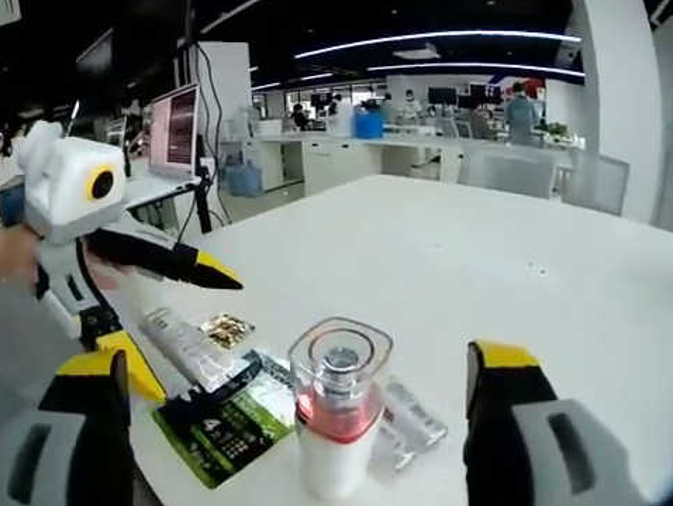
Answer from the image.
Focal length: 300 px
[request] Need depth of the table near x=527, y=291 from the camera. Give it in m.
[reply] 0.41
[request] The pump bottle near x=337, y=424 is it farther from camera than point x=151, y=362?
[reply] No.
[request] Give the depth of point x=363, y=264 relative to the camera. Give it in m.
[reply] 0.53
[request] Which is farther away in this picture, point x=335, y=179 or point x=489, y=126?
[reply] point x=489, y=126
